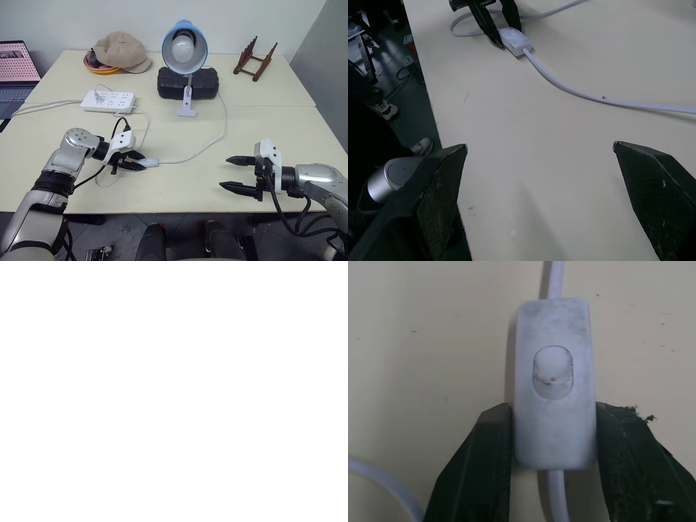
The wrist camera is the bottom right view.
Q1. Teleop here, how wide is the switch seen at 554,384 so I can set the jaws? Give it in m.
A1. 0.012 m

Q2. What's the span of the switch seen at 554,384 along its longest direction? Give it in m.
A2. 0.017 m

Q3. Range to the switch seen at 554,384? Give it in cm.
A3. 8.9 cm

